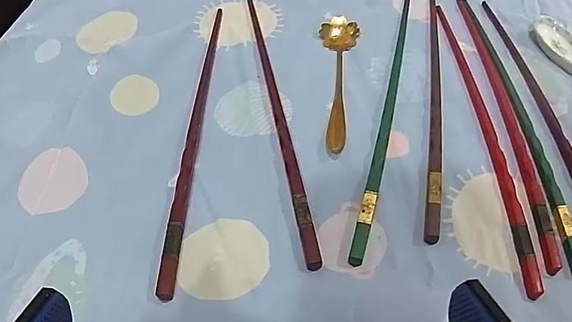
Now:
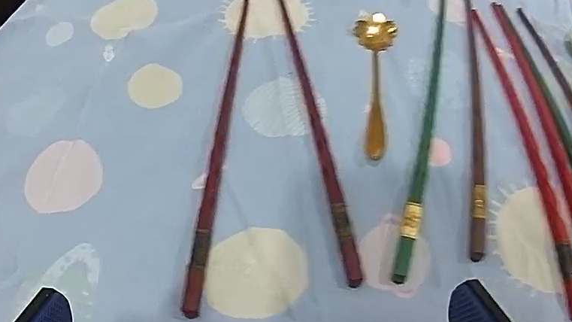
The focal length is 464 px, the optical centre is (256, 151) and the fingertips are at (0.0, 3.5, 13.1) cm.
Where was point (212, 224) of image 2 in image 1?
[184, 217]
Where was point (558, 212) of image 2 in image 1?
[515, 195]
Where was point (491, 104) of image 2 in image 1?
[451, 95]
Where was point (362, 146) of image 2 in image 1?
[324, 141]
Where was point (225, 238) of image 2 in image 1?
[196, 230]
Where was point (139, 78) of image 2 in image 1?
[120, 88]
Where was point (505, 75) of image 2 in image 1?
[466, 67]
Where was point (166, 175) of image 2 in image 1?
[145, 176]
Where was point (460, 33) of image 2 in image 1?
[423, 29]
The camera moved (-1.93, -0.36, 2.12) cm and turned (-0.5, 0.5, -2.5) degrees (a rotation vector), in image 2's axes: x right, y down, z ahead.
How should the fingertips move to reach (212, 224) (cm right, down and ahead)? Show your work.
In image 1: (184, 217)
Lens distortion: small
With the camera's turn undone = (184, 217) rotated by (0.5, -0.5, 2.5) degrees = (177, 210)
Shift in x = 177 - 212 = -35 px
Pixels from centre = 177 - 256 = -79 px
Depth = (focal length * move right - pixels from centre * move ahead) / shift = (464 * (-1.93) - (-79) * 2.12) / (-35) = (-895.52 - (-167.48)) / (-35) = -728.04 / (-35) = 20.8 cm
Right of the camera = (x - centre x) * depth / focal length = (212 - 256) * 20.8 / 464 = -2.0 cm
Down from the camera = (y - centre y) * depth / focal length = (224 - 151) * 20.8 / 464 = 3.3 cm
From the fingertips = (right, down, depth) - fingertips = (-2.0, 3.3, 20.8) - (0.0, 3.5, 13.1) = (-2.0, -0.2, 7.7) cm
Between the fingers? no
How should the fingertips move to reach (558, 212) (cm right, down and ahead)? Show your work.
In image 1: (515, 195)
Lens distortion: too large to triangulate
Depth by eye ~ 19.9 cm
Right of the camera ~ 15.4 cm
Down from the camera ~ 3.1 cm
From the fingertips = (right, down, depth) - fingertips = (15.4, 3.1, 19.9) - (0.0, 3.5, 13.1) = (15.4, -0.4, 6.8) cm
Between the fingers? no
